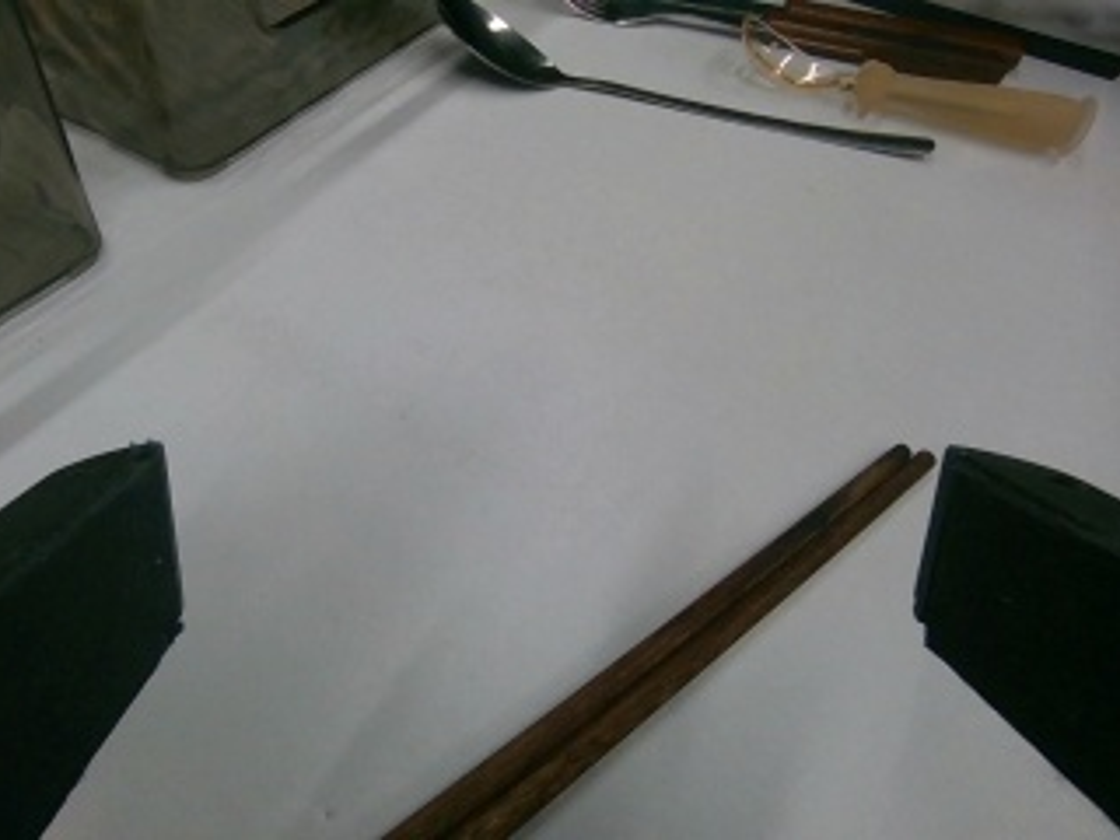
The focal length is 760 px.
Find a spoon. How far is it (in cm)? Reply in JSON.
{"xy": [523, 71], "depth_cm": 26.7}
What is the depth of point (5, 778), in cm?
6.3
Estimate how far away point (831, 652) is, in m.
0.15
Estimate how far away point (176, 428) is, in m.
0.17
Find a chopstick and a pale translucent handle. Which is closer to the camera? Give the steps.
Chopstick: pixel (526, 771), depth ≈ 13.4 cm
Pale translucent handle: pixel (1037, 120), depth ≈ 27.0 cm
Depths: 13.4 < 27.0
Closer to the camera: chopstick
